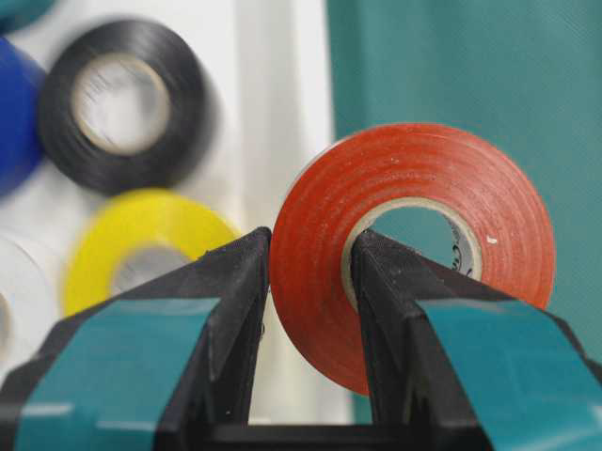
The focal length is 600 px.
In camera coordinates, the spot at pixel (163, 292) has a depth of 11.0 cm.
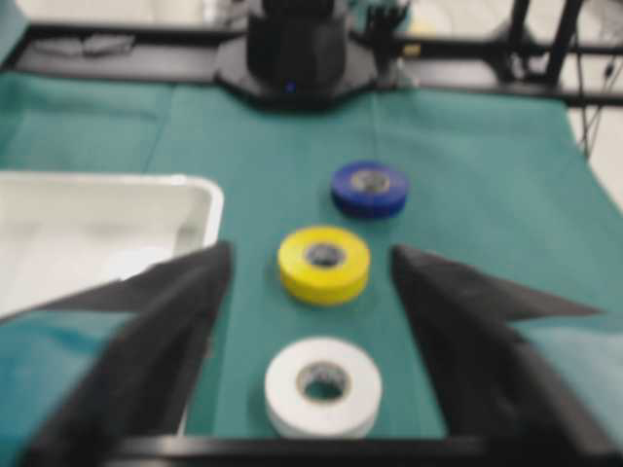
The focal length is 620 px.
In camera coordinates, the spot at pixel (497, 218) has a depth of 58.9 cm.
